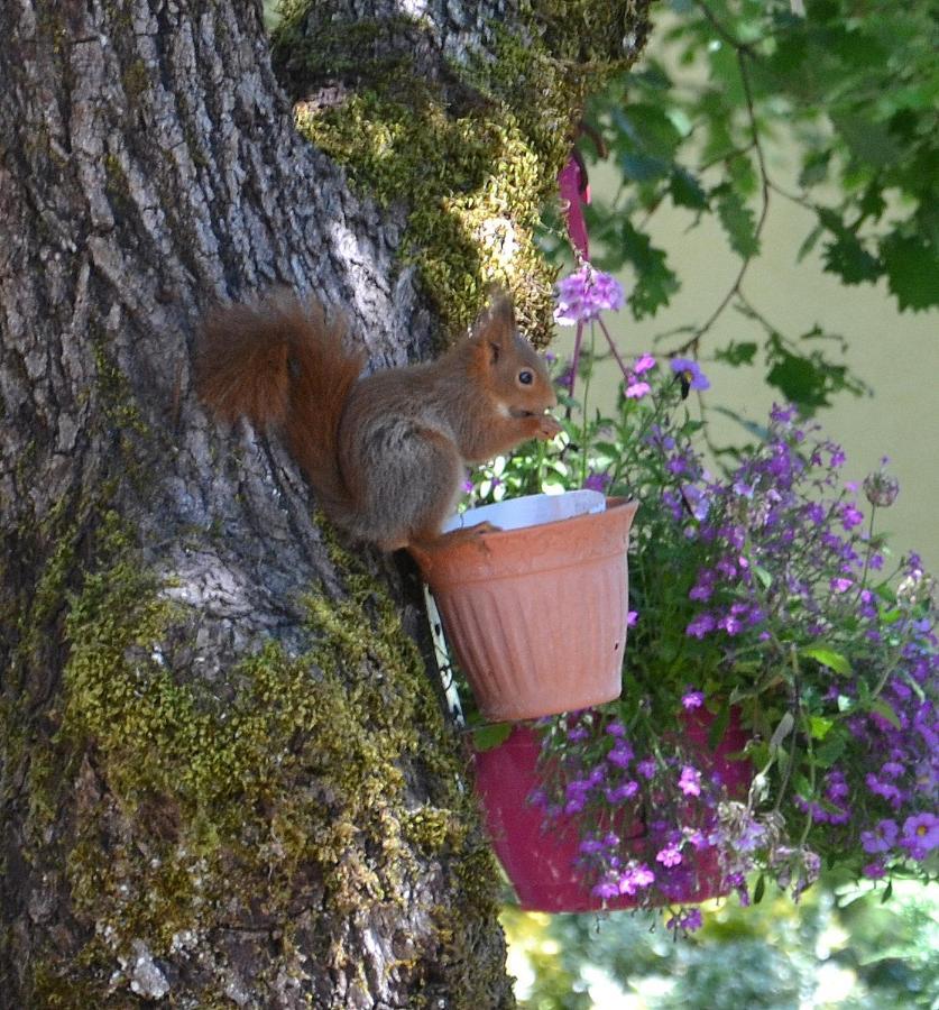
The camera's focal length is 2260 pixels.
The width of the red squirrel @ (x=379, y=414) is 0.7 feet.
